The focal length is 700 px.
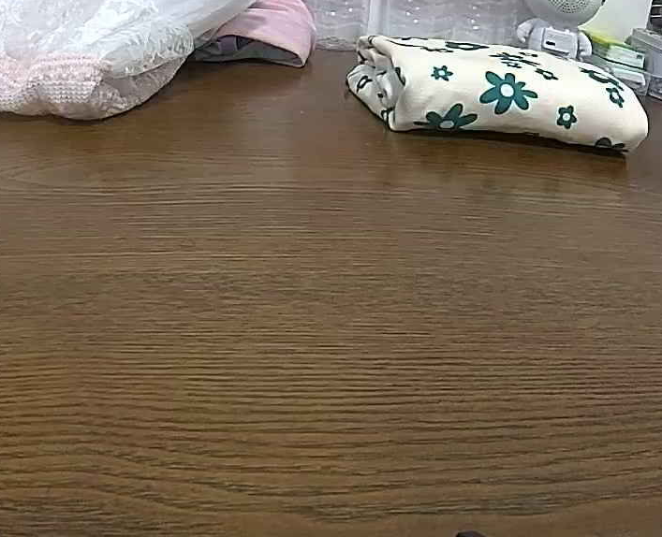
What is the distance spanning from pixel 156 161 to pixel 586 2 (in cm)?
48.2

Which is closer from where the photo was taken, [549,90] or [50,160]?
[50,160]

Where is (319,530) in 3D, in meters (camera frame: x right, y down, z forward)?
(-0.002, 0.064, 0.163)

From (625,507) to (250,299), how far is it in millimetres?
144

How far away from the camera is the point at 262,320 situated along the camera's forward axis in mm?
239

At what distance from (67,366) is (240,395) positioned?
56 millimetres

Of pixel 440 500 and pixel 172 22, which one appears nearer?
pixel 440 500

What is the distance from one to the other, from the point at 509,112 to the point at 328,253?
20.0 cm

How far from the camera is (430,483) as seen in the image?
18.1 centimetres

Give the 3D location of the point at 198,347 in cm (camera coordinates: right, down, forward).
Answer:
(-4.2, 2.5, 22.2)

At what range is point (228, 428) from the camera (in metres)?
0.191

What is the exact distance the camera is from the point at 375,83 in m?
0.459

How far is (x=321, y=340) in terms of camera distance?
0.762 ft

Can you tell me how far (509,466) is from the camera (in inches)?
7.48

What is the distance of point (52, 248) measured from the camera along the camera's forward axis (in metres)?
0.269

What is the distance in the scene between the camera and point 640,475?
192mm

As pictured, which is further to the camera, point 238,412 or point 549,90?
point 549,90

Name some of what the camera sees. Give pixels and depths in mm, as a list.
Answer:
- brown wooden table (234, 317): 239 mm
